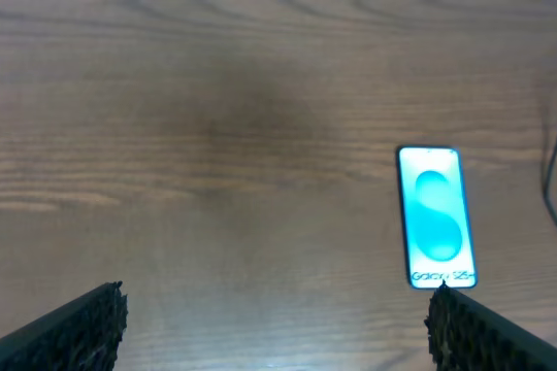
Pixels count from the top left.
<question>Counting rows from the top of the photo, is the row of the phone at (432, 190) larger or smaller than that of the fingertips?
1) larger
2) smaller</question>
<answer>2</answer>
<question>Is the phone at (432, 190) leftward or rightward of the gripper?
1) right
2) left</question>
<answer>1</answer>
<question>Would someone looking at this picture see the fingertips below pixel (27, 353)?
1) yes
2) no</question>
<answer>2</answer>
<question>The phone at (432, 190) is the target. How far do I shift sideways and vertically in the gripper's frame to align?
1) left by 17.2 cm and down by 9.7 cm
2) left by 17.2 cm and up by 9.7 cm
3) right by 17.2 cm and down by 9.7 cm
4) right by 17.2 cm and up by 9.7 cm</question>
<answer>3</answer>
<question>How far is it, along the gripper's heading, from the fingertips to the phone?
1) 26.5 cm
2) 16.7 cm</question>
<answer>1</answer>
